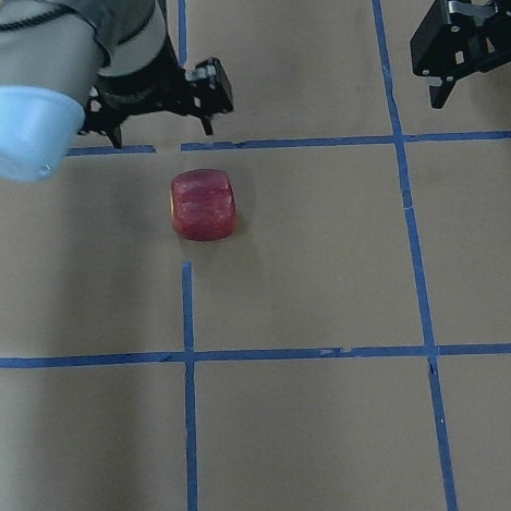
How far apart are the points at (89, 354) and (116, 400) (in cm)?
5.4
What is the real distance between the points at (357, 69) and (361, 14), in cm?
7.9
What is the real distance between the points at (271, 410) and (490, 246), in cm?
29.4
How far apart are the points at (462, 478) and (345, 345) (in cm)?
15.9
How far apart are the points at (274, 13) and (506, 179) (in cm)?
33.5
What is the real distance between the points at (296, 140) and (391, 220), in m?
0.138
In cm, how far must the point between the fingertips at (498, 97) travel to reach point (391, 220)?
29.0
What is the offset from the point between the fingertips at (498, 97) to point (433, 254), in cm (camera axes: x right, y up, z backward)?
3.9, -14.8, -25.2
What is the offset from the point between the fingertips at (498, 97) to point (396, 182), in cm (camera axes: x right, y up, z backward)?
1.1, -7.2, -28.9
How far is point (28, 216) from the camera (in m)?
0.861
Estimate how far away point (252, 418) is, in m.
0.756
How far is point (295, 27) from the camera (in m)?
0.941
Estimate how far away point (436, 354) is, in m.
0.772
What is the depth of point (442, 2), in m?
0.486
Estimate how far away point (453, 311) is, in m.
0.791
